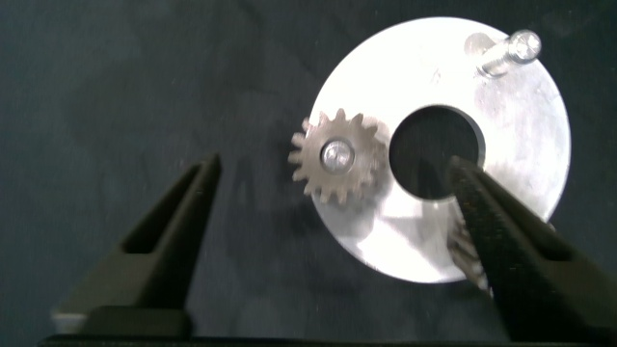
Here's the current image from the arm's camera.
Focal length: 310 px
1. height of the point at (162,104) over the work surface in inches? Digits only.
0.0
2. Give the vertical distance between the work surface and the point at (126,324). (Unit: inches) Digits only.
4.4
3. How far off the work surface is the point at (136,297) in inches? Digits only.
4.2
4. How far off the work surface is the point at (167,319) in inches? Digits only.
4.4
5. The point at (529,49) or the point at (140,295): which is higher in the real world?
point at (140,295)
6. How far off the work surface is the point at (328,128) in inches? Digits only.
0.7
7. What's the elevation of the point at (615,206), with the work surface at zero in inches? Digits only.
0.0
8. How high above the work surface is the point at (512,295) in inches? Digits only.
3.4
